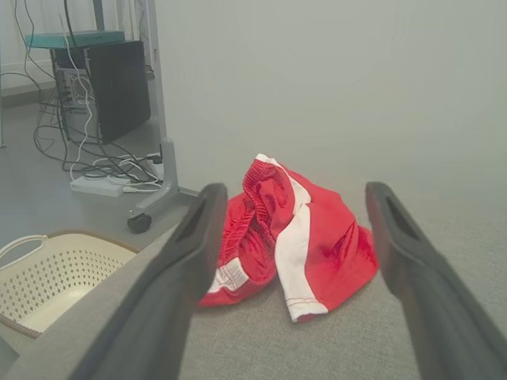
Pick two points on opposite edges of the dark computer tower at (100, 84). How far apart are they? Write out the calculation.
Real span ~ 45.2 cm
Endpoints: (96, 45), (107, 142)
Apparent span = sqrt((107 - 96)**2 + (142 - 45)**2) = 98 px
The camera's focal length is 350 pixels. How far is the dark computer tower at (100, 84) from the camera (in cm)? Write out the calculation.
Distance = focal length * real span / apparent span = 350 * 45.2 / 98 = 161.4 cm
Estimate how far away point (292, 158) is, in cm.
92.3
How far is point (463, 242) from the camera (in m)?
0.384
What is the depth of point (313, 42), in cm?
79.5
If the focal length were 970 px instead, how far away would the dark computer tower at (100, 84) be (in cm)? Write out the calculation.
Distance = focal length * real span / apparent span = 970 * 45.2 / 98 = 447.4 cm
